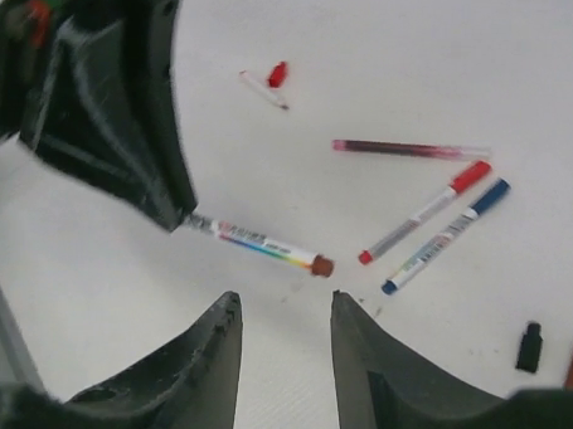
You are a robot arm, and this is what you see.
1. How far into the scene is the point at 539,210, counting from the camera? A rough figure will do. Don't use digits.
thirty-nine centimetres
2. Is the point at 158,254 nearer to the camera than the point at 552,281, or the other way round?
the point at 552,281
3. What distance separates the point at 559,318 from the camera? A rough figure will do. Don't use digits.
thirty-three centimetres
